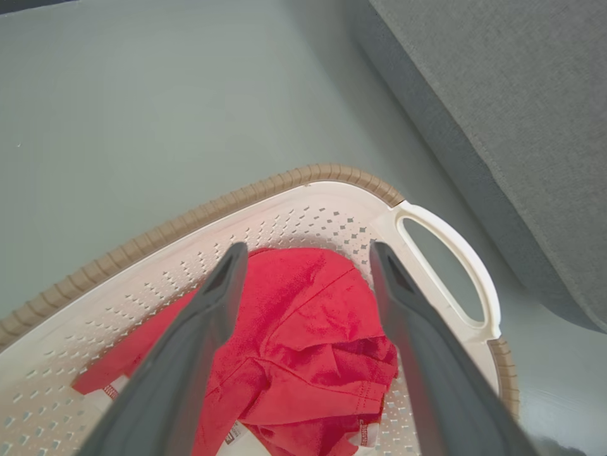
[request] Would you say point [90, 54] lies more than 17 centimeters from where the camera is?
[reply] yes
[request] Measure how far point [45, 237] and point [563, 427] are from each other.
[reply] My estimate is 61.9 centimeters.
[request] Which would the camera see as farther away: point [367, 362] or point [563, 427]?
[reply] Probably point [563, 427].
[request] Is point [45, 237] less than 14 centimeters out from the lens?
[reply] no
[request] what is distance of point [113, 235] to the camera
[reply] 28.4 centimeters, roughly.
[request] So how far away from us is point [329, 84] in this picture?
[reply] Point [329, 84] sits about 40.6 centimeters away.
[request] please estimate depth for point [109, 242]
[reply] Roughly 28.1 centimeters.
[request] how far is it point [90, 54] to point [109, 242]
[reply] Looks like 21.0 centimeters.
